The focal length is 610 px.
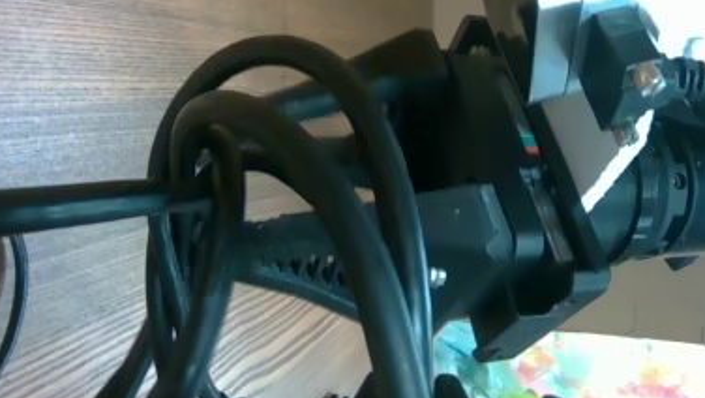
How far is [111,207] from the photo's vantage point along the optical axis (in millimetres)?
95

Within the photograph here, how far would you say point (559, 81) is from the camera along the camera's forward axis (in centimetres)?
14.0

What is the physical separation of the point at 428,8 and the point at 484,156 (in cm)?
80.7

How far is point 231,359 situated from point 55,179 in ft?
0.748

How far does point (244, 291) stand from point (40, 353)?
194 millimetres

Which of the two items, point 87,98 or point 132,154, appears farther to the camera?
point 132,154

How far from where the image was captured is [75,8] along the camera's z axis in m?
0.343

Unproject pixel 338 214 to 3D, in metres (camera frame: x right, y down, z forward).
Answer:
(-0.002, 0.002, 0.079)

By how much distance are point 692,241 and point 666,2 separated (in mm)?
108

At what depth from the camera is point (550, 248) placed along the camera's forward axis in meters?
0.152

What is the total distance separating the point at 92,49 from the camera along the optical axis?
355mm

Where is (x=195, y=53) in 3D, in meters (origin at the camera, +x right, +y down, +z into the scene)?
(-0.108, -0.102, 0.436)

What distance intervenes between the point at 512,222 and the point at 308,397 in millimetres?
534

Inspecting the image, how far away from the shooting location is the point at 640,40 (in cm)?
11.7

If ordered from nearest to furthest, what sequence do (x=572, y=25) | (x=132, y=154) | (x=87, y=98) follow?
(x=572, y=25) → (x=87, y=98) → (x=132, y=154)

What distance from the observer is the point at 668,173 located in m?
0.186

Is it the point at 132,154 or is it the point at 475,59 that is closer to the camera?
the point at 475,59

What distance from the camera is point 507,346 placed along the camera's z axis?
0.182m

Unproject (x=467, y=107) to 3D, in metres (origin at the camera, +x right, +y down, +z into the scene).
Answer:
(0.033, -0.026, 0.169)

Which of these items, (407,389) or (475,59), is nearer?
(407,389)

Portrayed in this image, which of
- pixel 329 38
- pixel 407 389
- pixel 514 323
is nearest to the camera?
pixel 407 389

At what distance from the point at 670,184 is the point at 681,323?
0.832m

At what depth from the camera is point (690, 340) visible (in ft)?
2.910
